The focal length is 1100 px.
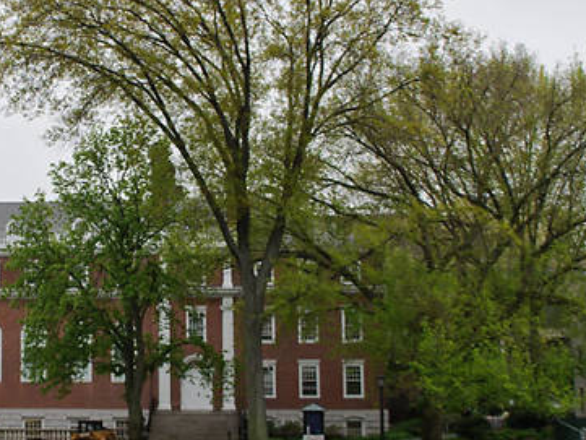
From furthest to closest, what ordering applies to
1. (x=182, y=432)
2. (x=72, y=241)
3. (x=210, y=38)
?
(x=182, y=432), (x=72, y=241), (x=210, y=38)

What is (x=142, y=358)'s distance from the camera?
47.1m

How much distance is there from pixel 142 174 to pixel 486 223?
14817mm

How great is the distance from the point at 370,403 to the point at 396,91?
27.0m

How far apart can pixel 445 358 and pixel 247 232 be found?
26.6 ft

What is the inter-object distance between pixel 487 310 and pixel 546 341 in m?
4.59

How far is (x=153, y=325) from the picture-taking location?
60665 mm

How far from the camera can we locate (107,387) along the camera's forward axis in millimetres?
59982

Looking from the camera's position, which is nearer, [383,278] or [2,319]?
[383,278]

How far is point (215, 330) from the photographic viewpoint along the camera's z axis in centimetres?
6158

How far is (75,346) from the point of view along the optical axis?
45957mm

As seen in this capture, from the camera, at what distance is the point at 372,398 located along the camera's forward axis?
61.7 m

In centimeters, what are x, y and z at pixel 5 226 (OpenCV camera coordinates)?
(-1694, 40, 6353)

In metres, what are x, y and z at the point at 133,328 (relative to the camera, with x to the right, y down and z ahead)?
(-6.91, 4.73, 47.44)

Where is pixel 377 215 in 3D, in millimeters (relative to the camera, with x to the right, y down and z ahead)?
(3265, -204, 43537)

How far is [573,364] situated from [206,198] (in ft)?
46.3

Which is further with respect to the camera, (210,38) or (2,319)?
(2,319)

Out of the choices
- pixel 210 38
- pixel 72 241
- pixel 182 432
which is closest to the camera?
pixel 210 38

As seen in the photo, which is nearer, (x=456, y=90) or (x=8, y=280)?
(x=456, y=90)

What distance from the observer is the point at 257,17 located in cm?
3781

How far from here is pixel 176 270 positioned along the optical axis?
4699 centimetres

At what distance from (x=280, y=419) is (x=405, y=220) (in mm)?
21023

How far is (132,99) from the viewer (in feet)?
127
